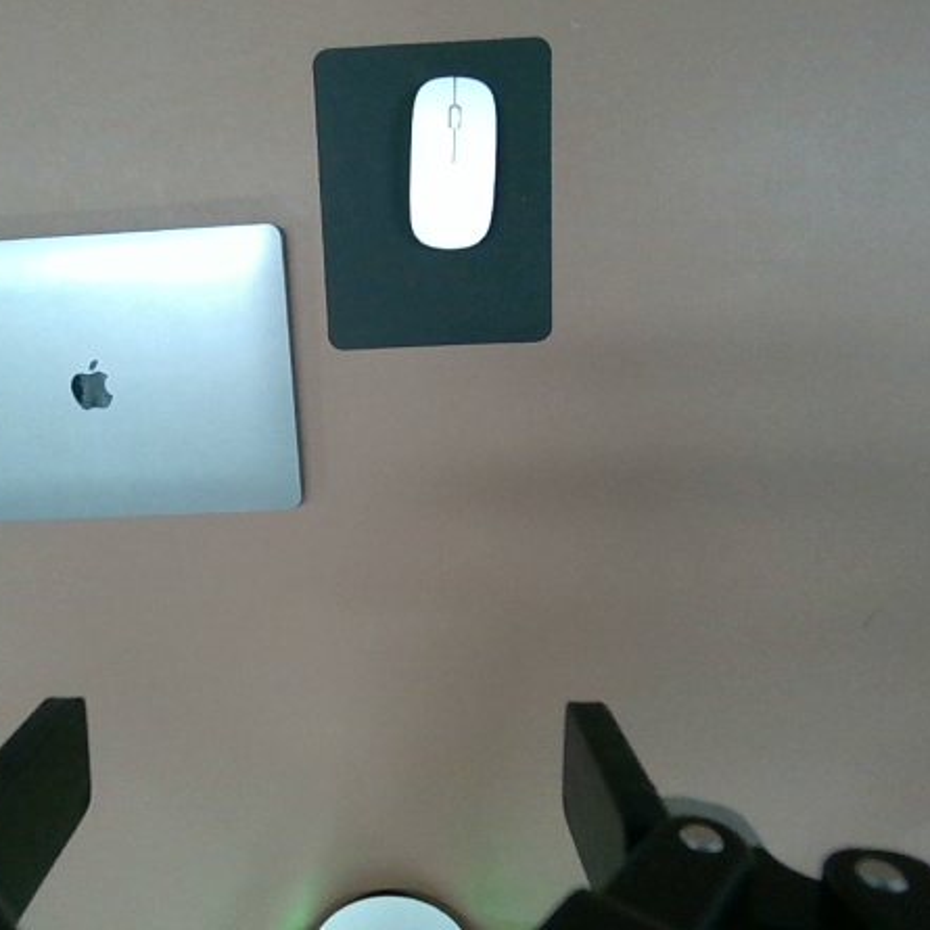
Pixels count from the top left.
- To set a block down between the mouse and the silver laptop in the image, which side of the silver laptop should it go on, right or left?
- right
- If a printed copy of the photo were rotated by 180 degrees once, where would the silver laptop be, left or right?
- right
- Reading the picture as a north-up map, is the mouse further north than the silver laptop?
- yes
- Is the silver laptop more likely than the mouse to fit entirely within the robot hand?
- no
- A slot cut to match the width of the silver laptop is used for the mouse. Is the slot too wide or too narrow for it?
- too wide
